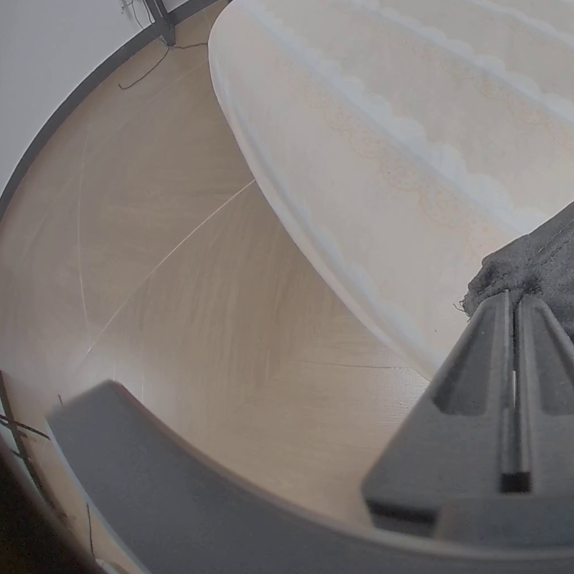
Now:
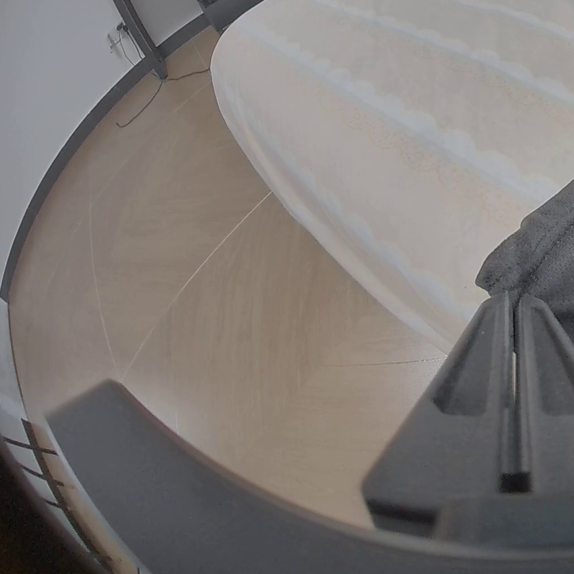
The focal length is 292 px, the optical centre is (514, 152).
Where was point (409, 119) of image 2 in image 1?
[396, 126]
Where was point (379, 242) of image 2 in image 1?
[348, 262]
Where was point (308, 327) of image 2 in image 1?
[282, 318]
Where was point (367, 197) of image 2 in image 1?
[340, 210]
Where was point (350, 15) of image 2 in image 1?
[353, 3]
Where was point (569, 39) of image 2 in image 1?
out of view
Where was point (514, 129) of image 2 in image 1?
[512, 151]
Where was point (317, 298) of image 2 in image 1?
[294, 290]
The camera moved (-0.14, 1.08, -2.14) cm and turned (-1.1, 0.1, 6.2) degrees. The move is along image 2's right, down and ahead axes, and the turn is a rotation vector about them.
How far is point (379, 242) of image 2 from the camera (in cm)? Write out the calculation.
Same point in image 1: (348, 262)
Lens distortion: too large to triangulate
Estimated depth ≈ 15.1 cm
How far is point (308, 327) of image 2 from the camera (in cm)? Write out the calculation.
Same point in image 1: (282, 318)
Lens distortion: too large to triangulate
Estimated depth ≈ 42.9 cm
